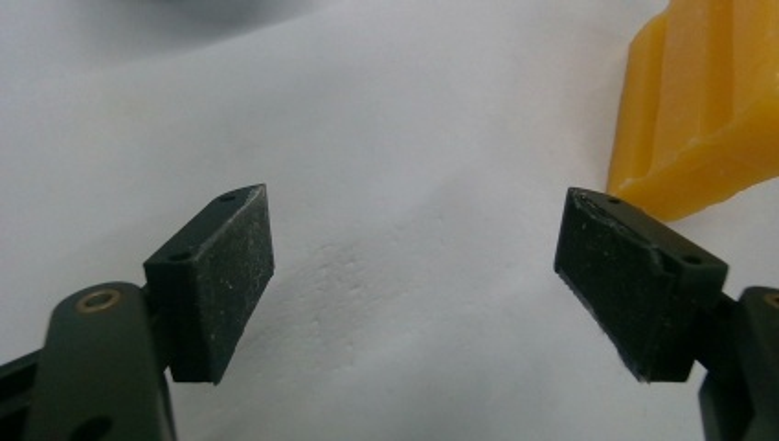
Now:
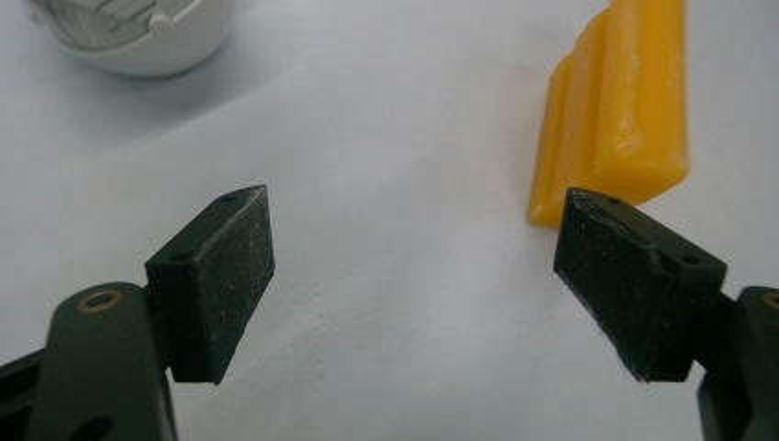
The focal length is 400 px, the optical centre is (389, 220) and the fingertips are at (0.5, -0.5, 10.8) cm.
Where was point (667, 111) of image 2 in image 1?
out of view
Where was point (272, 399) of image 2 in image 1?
[287, 386]
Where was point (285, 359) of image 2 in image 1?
[306, 335]
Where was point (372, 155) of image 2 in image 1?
[425, 105]
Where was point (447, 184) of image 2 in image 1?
[513, 147]
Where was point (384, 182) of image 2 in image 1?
[439, 137]
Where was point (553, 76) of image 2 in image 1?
[636, 41]
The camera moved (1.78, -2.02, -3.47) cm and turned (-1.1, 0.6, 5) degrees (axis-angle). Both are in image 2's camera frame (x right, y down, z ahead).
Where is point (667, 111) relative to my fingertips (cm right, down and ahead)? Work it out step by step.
Same point in image 1: out of view, so can't triangulate
Estimated depth ~ 14.6 cm
Right of the camera ~ 10.3 cm
Down from the camera ~ -4.1 cm
Offset = (right, down, depth) - fingertips = (10.3, -4.1, 14.6) - (0.5, -0.5, 10.8) = (9.8, -3.6, 3.8) cm
Would closing now pinch that exact spot? no
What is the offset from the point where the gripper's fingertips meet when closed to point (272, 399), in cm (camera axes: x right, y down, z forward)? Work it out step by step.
Same point in image 1: (287, 386)
Lens distortion: small
Corrected for the turn = (287, 386) rotated by (1.1, -0.6, -5) degrees = (298, 386)
Disparity in x = 298 - 272 = 26 px
Pixels from centre = 298 - 389 = -91 px
Depth = (focal length * move right - pixels from centre * move ahead) / disparity = (400 * 1.78 - (-91) * (-3.47)) / 26 = (712 - 315.77) / 26 = 396.23 / 26 = 15.2 cm
Right of the camera = (x - centre x) * depth / focal length = (272 - 389) * 15.2 / 400 = -4.4 cm
Down from the camera = (y - centre y) * depth / focal length = (399 - 220) * 15.2 / 400 = 6.8 cm
Offset = (right, down, depth) - fingertips = (-4.4, 6.8, 15.2) - (0.5, -0.5, 10.8) = (-4.9, 7.3, 4.4) cm
Would closing now pinch that exact spot? no
